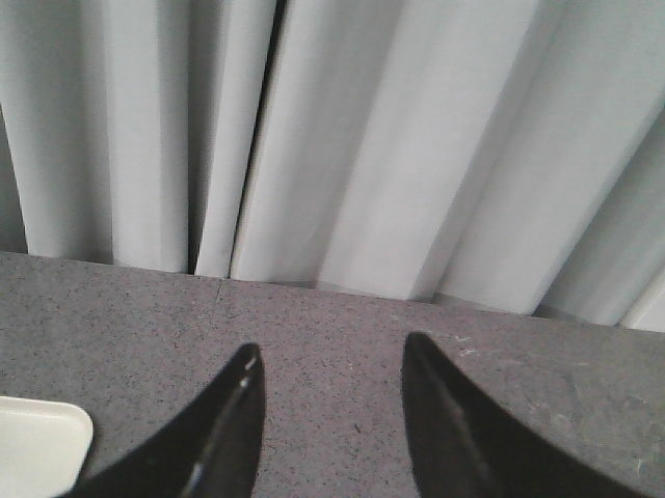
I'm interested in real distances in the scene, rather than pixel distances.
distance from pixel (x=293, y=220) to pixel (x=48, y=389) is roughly 30.5 centimeters
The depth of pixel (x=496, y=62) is 47.7 centimeters.
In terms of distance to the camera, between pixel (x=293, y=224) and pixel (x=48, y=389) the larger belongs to pixel (x=293, y=224).
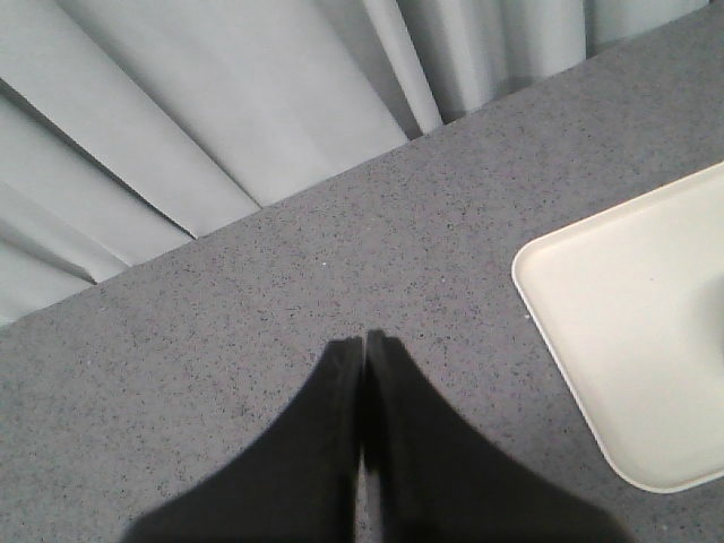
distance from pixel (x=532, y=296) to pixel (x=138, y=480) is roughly 39.0 centimeters
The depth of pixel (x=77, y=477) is 53.9 centimeters.
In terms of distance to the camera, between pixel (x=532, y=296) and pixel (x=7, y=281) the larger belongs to pixel (x=7, y=281).
